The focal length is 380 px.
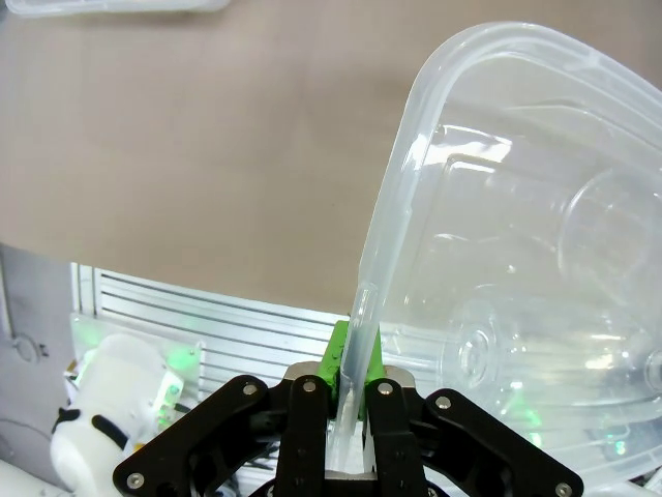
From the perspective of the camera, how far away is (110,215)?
336 mm

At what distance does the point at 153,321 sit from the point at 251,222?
31.7 cm

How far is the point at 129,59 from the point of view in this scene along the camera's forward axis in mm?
283

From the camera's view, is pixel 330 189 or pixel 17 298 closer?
pixel 330 189

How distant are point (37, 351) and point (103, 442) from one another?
1.567 meters

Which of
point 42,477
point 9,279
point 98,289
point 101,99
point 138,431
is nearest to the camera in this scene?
point 101,99

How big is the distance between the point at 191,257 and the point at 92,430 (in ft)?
0.883

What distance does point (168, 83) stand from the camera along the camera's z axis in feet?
0.969

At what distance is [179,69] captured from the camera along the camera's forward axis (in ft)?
0.958

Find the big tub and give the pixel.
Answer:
[538, 207]

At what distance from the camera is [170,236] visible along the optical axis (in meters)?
0.348

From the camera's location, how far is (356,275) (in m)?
0.373

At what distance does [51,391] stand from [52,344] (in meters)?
0.357

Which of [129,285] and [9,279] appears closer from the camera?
[129,285]

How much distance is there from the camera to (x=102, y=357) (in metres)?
0.502

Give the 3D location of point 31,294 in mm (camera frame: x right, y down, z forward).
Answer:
(-1335, 181, 1287)

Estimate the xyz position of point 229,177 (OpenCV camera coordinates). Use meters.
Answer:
(-0.094, -0.070, 0.332)

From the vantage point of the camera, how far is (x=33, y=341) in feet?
4.498
